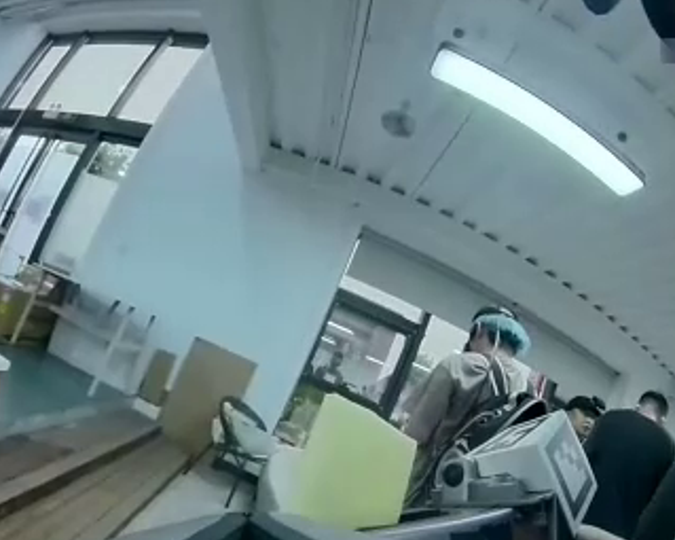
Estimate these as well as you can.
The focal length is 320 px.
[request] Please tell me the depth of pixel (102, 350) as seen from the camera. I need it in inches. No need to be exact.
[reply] Depth: 83 inches.
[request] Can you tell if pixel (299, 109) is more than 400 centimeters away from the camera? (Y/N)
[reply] N
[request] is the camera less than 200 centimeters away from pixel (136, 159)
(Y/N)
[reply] N
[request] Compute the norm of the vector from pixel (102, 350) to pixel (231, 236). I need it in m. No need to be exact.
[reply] I'd say 1.51 meters.
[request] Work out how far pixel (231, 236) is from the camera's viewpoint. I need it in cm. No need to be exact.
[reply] It's roughly 277 centimeters from the lens.
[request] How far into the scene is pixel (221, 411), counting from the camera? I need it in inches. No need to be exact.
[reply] About 79 inches.
